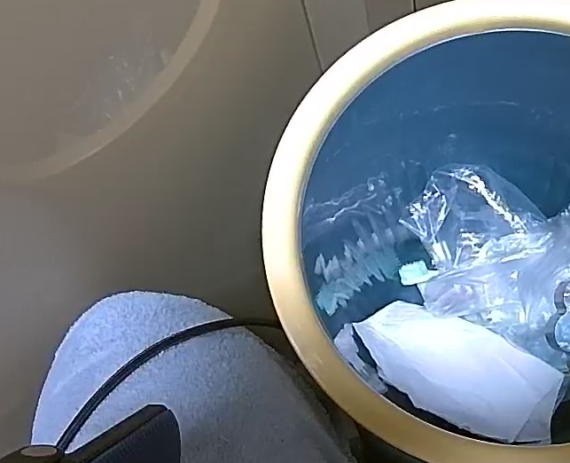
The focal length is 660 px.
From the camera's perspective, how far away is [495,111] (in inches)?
17.57

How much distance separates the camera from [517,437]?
419 mm

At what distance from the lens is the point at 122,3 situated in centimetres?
28.9

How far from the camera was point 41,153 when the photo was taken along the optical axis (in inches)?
11.38

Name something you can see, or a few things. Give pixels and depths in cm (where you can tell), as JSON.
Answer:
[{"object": "white paper wrapper", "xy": [449, 372], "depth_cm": 44.2}, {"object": "crumpled clear plastic bag", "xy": [501, 248]}]

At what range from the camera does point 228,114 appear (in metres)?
0.419

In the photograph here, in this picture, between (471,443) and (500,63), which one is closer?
(471,443)

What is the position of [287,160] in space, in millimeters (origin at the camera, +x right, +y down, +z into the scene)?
(1, -39, 364)

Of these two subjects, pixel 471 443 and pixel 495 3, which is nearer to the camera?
pixel 471 443

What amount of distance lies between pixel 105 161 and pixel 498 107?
10.57 inches

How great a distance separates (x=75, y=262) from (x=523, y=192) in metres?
0.337

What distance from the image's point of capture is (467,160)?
489 millimetres

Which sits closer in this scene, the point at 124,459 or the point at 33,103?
the point at 124,459

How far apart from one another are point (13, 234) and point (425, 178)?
312 millimetres

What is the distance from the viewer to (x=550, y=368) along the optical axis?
43.7 centimetres

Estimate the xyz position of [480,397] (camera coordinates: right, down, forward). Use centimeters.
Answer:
(13.2, 11.5, 43.2)

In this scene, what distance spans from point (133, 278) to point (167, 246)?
0.032 meters

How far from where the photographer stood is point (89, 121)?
0.309 metres
